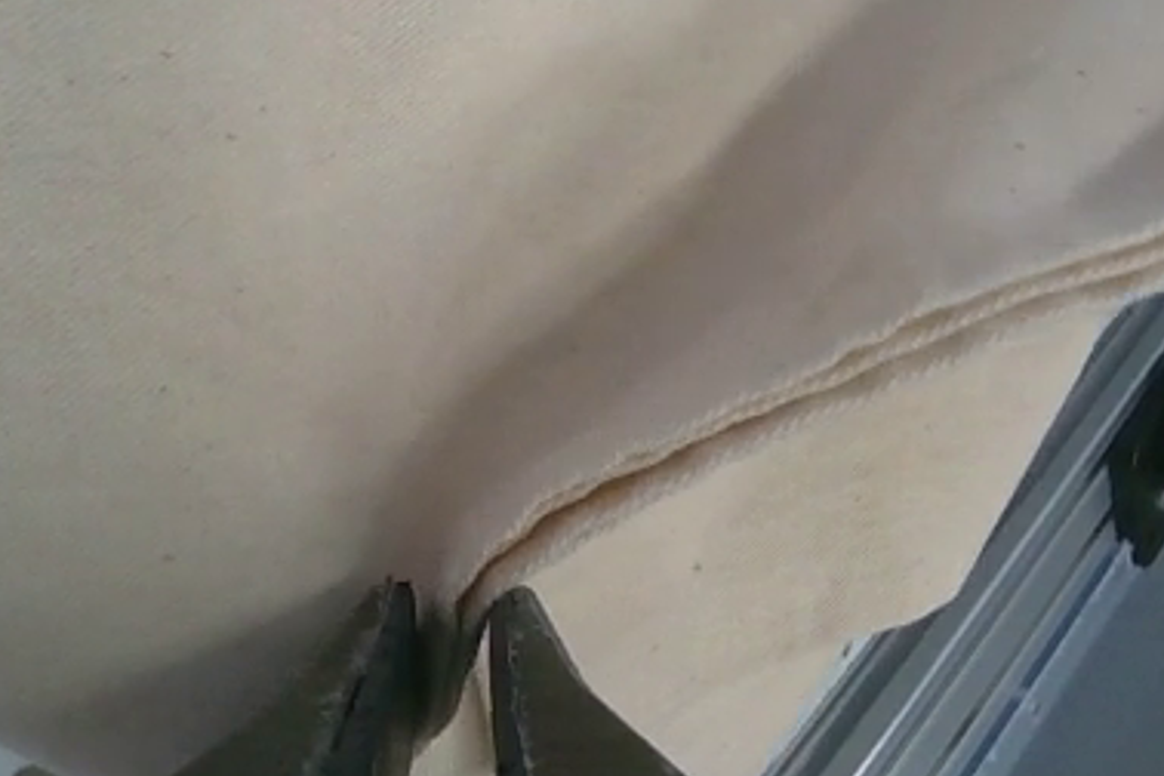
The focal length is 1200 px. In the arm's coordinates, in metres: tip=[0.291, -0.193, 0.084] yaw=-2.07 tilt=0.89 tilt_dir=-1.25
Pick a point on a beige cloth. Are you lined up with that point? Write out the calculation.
Beige cloth: at (177, 146)
Going straight down, the gripper lands at: (353, 548)
Error right in the picture ≈ -0.020 m
Error up in the picture ≈ 0.054 m
Picture right, in the arm's axes = (cos(yaw), sin(yaw)) = (cos(-2.07), sin(-2.07)) = (-0.479, -0.878)
Picture up, in the arm's axes = (-sin(yaw), cos(yaw)) = (0.878, -0.479)
Move = error right * picture right + error up * picture up = -0.020 * (-0.479, -0.878) + 0.054 * (0.878, -0.479) = (0.057, -0.008) m
Goal = tip + move = (0.291, -0.193) + (0.057, -0.008) = (0.348, -0.201) m
Distance to move = sqrt(0.057^2 + (-0.008)^2) = 0.058 m
Lined up (within 0.02 m)? 0.058 >= 0.02, so no
